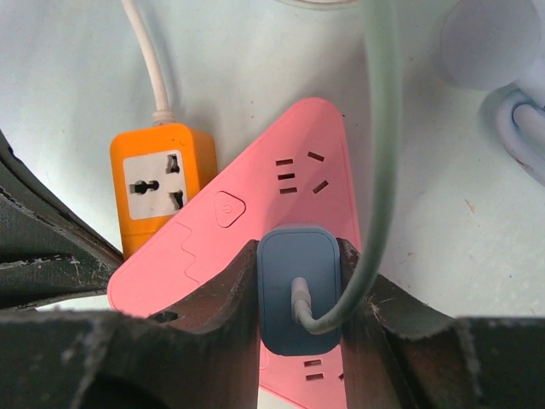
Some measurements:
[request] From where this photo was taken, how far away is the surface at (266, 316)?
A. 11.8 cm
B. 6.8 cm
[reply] A
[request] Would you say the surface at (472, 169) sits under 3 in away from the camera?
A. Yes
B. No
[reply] B
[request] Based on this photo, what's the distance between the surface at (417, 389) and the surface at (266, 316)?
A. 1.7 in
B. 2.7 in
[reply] B
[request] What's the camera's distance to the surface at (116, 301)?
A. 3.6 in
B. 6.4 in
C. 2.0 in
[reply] B
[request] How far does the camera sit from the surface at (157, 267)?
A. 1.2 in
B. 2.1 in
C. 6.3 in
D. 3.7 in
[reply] C
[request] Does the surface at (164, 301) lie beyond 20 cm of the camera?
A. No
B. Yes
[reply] A
